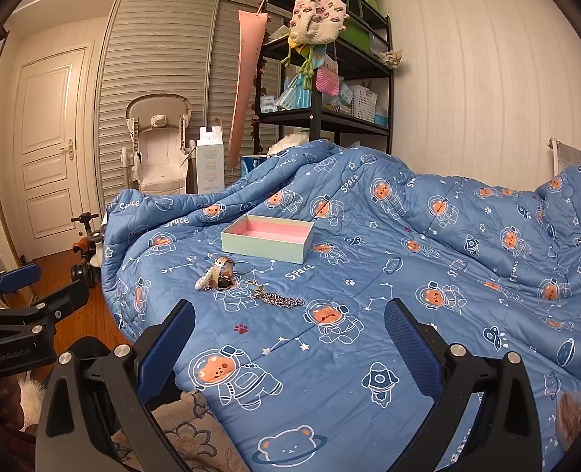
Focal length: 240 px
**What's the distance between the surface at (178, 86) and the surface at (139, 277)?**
64 inches

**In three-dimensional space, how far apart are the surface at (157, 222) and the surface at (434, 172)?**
60 inches

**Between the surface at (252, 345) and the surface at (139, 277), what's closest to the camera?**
the surface at (252, 345)

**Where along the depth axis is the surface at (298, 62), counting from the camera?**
40 inches

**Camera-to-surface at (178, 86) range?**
54 inches

